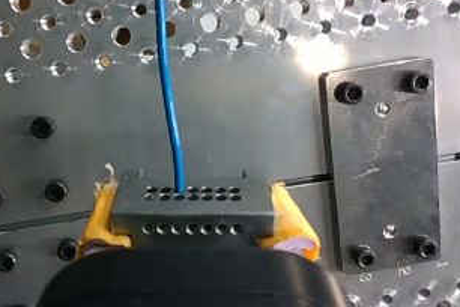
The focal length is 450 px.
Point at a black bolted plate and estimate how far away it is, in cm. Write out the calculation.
Position in the image: (379, 127)
Edge pixels: (375, 66), (398, 265)
Span in pixels = √((398 - 375)² + (265 - 66)²) = 200 px
Physical span ≈ 9.9 cm
Depth = focal length × physical span / span in pixels = 450 × 9.9 / 200 = 22.3 cm
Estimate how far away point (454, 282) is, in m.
0.234
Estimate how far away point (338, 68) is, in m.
0.209
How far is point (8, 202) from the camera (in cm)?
21.4
